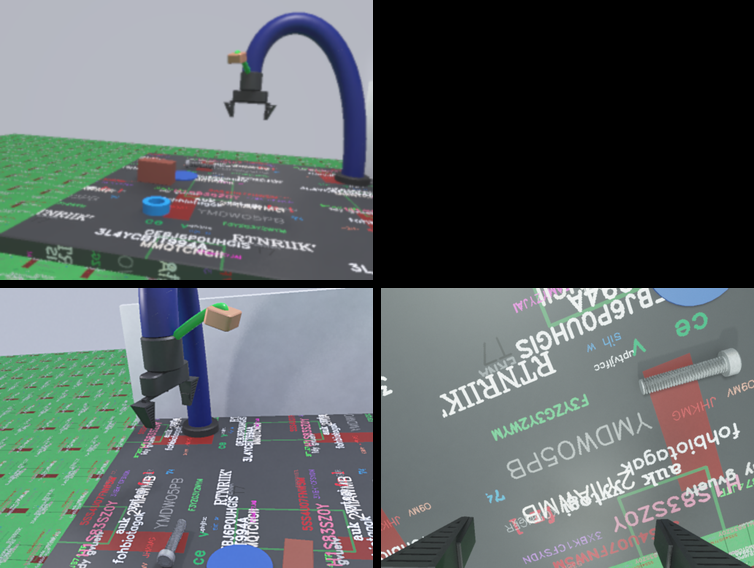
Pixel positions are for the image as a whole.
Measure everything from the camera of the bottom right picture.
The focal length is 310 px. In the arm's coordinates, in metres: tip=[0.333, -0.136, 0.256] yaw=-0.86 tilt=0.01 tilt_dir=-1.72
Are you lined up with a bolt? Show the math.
Bolt: at (690, 372)
Spot straight below the gripper: (565, 434)
Gap right in the picture ~ 0.116 m
Gap up in the picture ~ 0.069 m
Picture right, in the arm's axes = (cos(yaw), sin(yaw)) = (cos(-0.86), sin(-0.86)) = (0.652, -0.758)
Picture up, in the arm's axes = (-sin(yaw), cos(yaw)) = (0.758, 0.652)
Move = gap right * picture right + gap up * picture up = 0.116 * (0.652, -0.758) + 0.069 * (0.758, 0.652) = (0.128, -0.043) m
Target = tip + move = (0.333, -0.136) + (0.128, -0.043) = (0.461, -0.179) m
Length of the move = sqrt(0.128**2 + (-0.043)**2) = 0.135 m
Lined up (within 0.02 m)? 0.135 >= 0.02, so no
